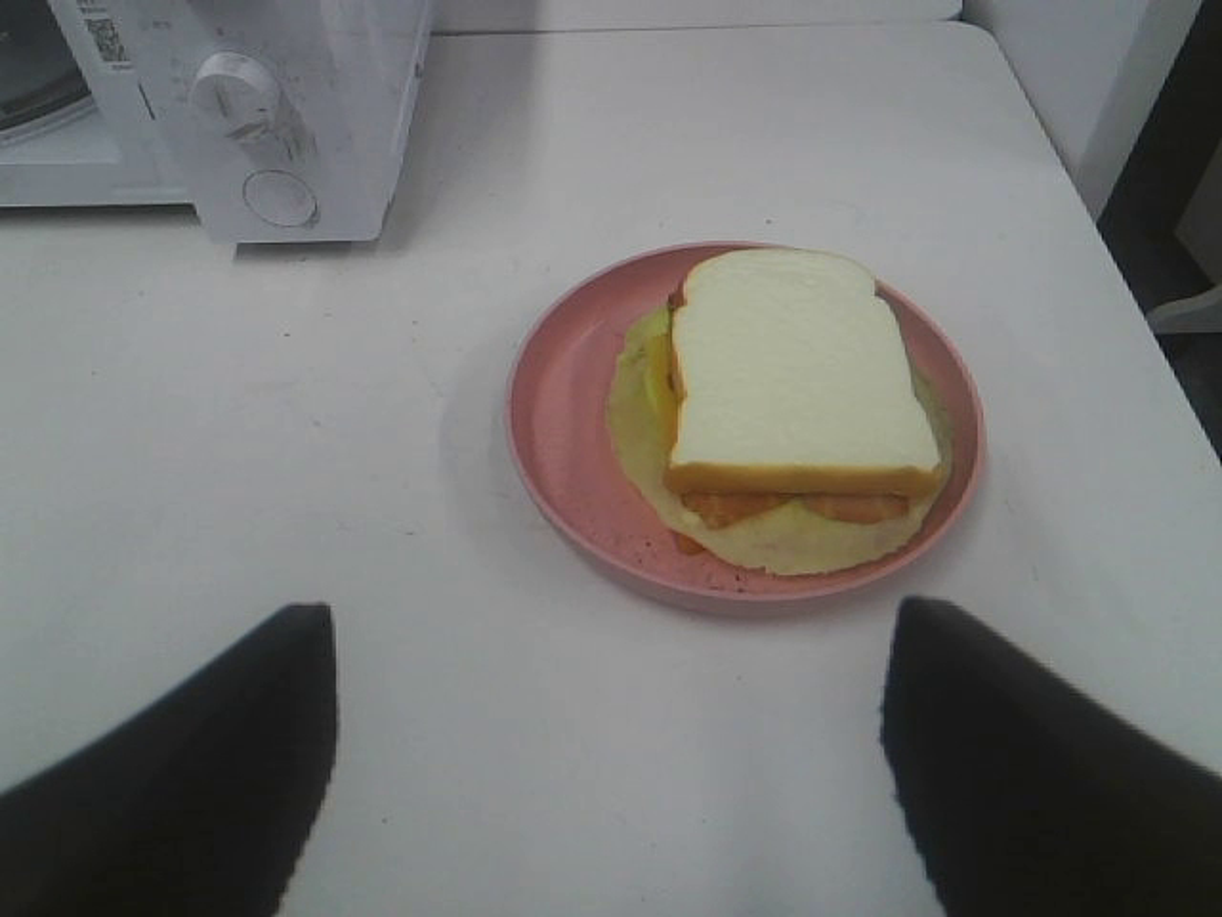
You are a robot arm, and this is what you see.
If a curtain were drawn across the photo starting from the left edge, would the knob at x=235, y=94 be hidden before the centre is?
yes
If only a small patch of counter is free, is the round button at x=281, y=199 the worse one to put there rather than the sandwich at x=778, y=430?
no
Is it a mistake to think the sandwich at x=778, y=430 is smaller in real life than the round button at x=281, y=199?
yes
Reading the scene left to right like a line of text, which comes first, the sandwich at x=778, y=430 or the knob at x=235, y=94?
the knob
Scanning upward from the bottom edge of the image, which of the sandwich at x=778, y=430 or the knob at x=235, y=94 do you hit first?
the sandwich
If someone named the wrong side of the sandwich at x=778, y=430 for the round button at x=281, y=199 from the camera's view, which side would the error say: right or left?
right
